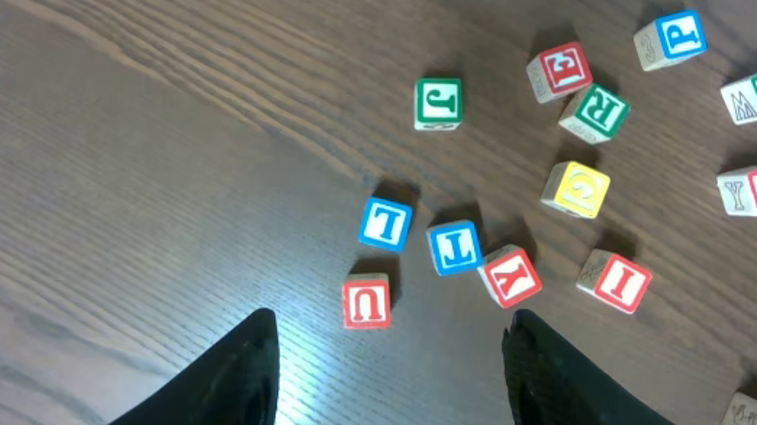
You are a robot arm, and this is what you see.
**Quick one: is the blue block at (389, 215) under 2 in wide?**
Yep

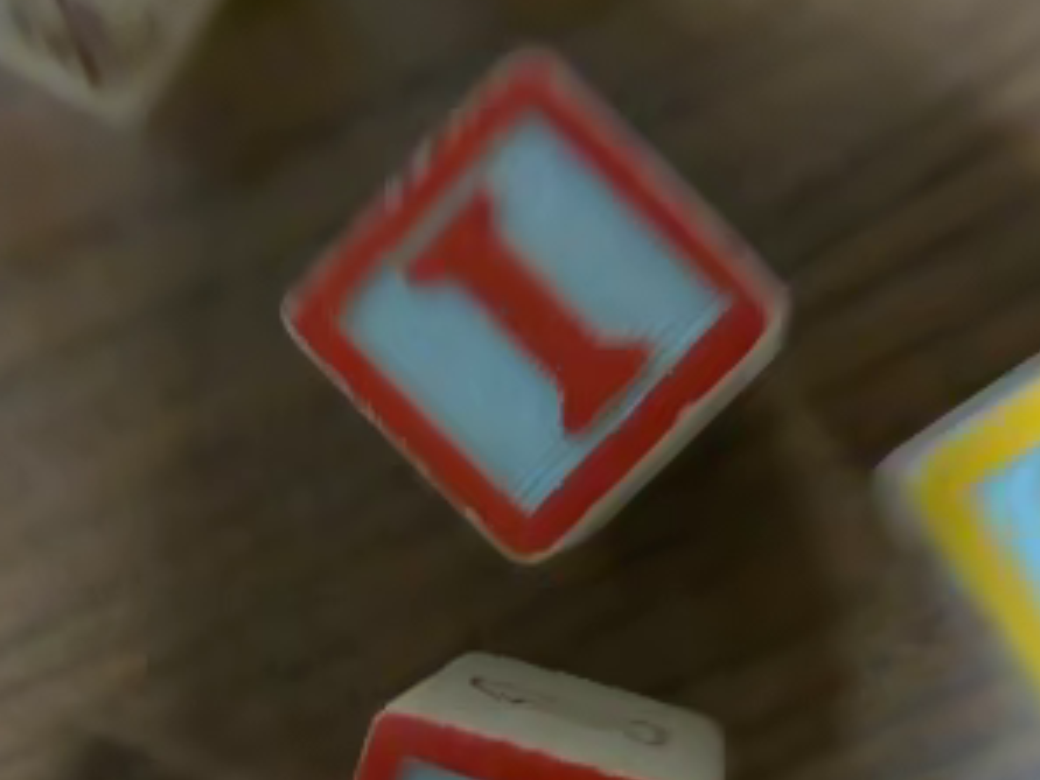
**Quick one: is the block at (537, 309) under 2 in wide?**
Yep

